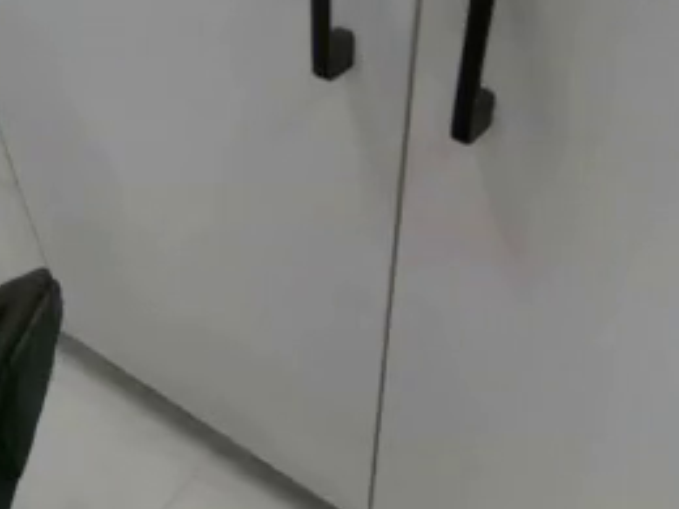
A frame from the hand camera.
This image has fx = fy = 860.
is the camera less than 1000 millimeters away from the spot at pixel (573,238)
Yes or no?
yes
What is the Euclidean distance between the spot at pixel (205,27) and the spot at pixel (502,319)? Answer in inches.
about 9.5 inches
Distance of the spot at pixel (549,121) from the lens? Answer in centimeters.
about 39.0 centimeters
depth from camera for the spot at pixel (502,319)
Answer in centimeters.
about 49.2 centimeters
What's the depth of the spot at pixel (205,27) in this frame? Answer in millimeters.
about 507 millimeters
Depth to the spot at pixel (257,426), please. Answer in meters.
about 0.814 meters
